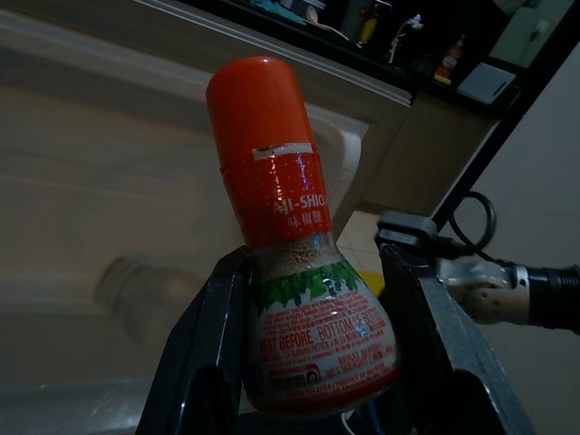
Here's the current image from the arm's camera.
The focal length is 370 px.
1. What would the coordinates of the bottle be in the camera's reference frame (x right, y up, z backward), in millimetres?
(5, -27, -74)
